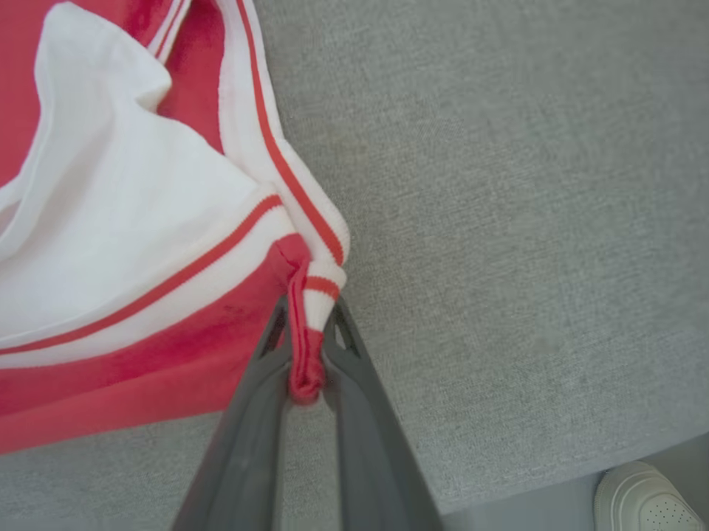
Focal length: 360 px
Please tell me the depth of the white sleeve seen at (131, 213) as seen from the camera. 141 mm
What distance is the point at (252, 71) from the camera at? 151 mm
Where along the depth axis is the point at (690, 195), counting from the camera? 153 mm
